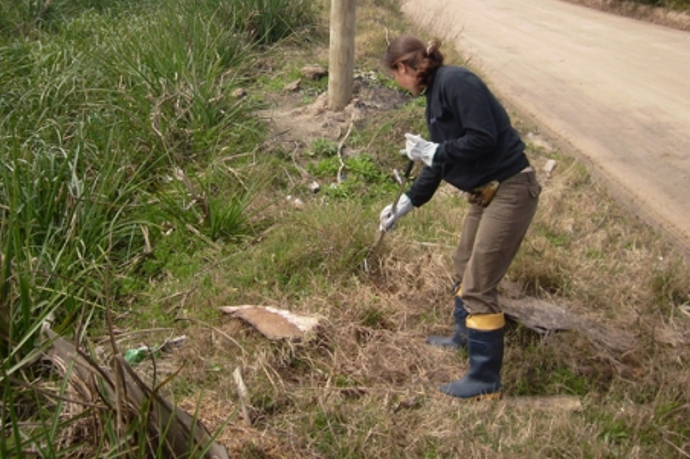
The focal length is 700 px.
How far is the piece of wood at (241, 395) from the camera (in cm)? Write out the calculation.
Edge pixels: (235, 366), (250, 423)
True size ≈ 25.9 cm
Apparent size = √((250 − 235)² + (423 − 366)²) = 59 px
Distance = focal length × true size / apparent size = 700 × 25.9 / 59 = 307.3 cm
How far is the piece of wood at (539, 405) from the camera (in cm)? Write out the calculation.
Edge pixels: (506, 403), (582, 403)
True size ≈ 33.6 cm
Apparent size = 582 − 506 = 76 px
Distance = focal length × true size / apparent size = 700 × 33.6 / 76 = 309.5 cm
